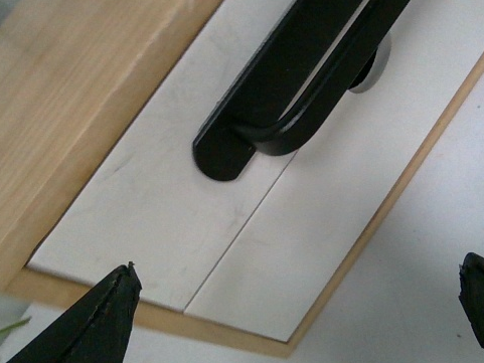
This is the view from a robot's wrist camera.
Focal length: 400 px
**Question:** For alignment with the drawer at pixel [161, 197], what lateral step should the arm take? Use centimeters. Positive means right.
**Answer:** -4.3

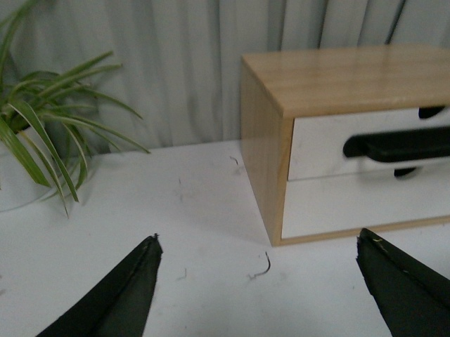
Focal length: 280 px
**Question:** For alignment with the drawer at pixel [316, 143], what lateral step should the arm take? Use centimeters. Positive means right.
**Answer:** +9.0

